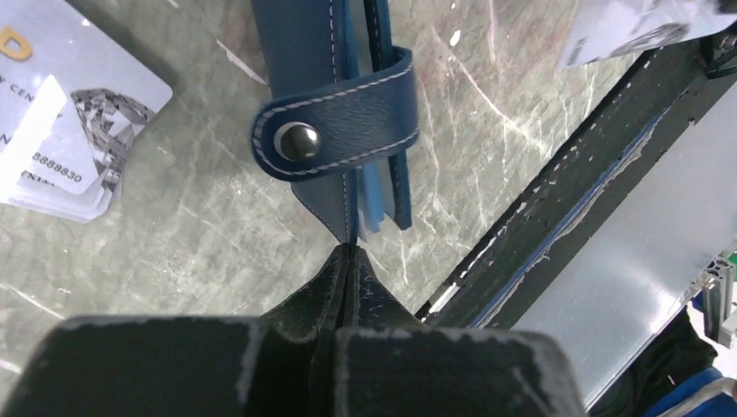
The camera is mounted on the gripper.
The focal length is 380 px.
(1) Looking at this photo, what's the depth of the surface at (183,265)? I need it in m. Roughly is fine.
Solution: Looks like 0.18 m.
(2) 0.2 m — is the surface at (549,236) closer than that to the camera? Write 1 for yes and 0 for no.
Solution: 0
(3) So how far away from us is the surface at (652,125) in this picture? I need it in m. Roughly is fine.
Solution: Somewhere near 0.32 m.
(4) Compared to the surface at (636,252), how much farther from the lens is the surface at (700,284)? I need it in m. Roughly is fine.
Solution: The surface at (700,284) is farther by 0.20 m.
